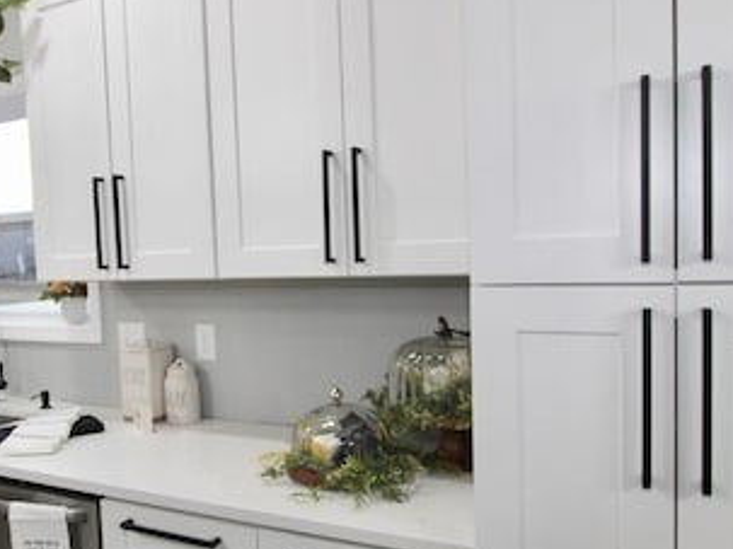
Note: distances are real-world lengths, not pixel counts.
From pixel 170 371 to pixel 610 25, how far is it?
5.51ft

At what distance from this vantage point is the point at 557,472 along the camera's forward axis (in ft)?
4.66

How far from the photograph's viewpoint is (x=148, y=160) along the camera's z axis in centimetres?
223

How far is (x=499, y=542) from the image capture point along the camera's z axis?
1.45 m

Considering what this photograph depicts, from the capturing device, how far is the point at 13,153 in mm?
3135

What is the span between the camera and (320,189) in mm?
1998

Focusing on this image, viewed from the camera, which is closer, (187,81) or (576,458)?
(576,458)

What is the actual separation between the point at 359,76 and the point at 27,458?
53.8 inches

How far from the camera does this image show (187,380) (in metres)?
2.48

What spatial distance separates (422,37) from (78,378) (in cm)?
181

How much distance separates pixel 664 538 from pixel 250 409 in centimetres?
143

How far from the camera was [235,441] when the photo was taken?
225cm

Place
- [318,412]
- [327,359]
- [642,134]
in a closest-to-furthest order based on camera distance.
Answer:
1. [642,134]
2. [318,412]
3. [327,359]

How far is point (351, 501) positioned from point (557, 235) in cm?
73

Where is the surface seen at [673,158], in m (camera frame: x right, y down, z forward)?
(0.48, -0.18, 1.35)

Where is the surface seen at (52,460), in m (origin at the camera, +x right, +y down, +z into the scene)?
(-0.88, 0.52, 2.00)

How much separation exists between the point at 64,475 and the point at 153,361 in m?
0.66

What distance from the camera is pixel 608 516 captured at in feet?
4.56

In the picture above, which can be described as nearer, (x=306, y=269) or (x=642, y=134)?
(x=642, y=134)

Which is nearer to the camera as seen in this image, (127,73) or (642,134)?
(642,134)

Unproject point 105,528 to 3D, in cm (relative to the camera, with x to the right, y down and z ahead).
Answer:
(-66, 65, 183)

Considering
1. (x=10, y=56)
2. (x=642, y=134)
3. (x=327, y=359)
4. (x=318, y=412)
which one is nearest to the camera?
(x=642, y=134)

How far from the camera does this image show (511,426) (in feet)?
4.75
